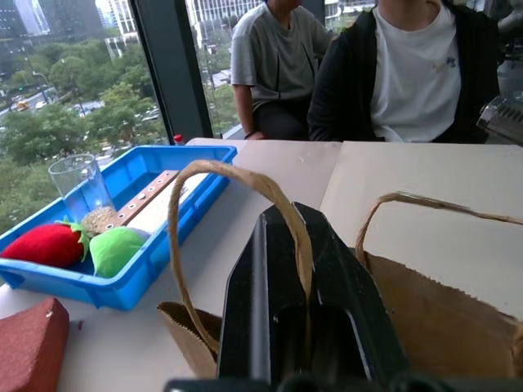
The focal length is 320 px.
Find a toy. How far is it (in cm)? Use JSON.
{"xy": [115, 247], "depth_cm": 37.6}
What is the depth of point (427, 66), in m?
0.825
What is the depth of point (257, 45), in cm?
120.5
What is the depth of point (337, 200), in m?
0.500
